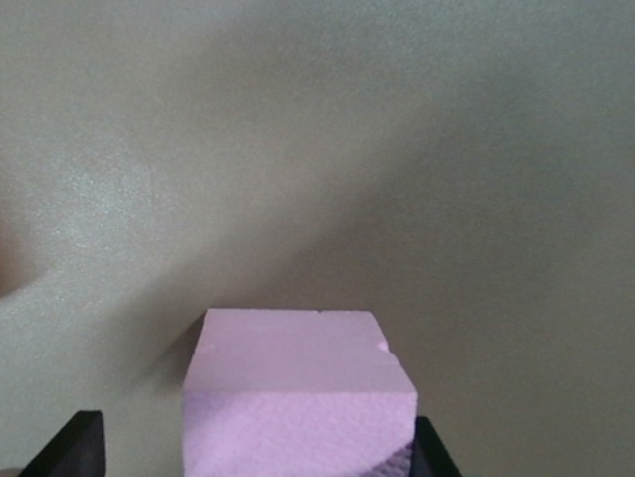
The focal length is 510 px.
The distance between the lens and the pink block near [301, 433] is 12.6 centimeters.
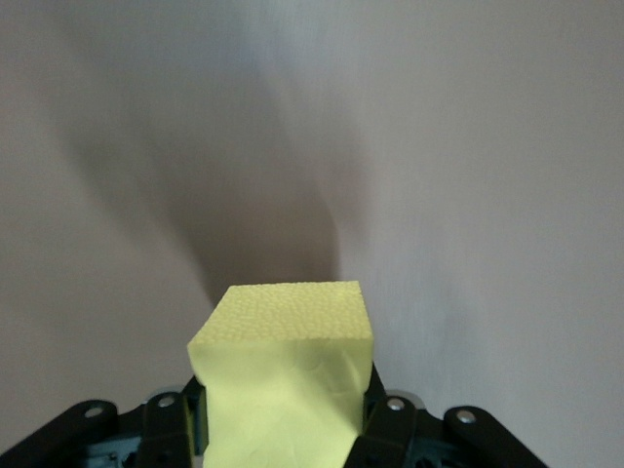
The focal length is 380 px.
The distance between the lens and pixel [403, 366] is 22.1 centimeters.
